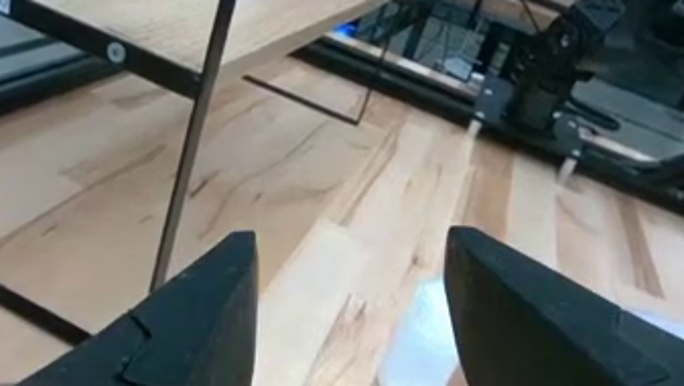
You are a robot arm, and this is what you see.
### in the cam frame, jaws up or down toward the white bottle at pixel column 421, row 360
down

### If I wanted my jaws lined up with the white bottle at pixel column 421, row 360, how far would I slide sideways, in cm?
5.2 cm right

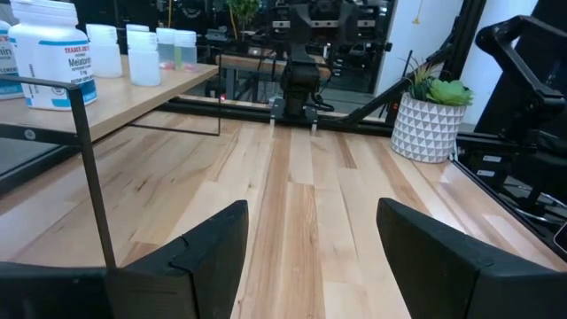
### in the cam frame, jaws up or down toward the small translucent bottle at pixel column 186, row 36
up

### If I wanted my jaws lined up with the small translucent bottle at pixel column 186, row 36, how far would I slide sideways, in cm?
16.9 cm left

